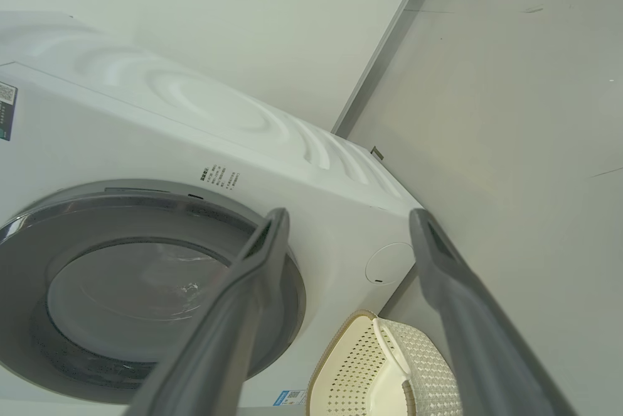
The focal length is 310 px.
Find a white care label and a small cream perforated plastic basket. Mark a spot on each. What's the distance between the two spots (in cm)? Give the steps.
White care label: at (224, 178), depth ~ 39.7 cm
Small cream perforated plastic basket: at (383, 376), depth ~ 60.6 cm
Gap in the image plane ~ 43.8 cm
Depth gap = 60.6 - 39.7 = 20.9 cm
Straight-line distance = sqrt(gap in the image plane**2 + depth gap**2) = sqrt(43.8**2 + 20.9**2) = 48.5 cm
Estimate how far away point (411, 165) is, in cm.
73.5
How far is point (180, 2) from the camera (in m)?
0.710
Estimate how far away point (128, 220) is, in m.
0.370
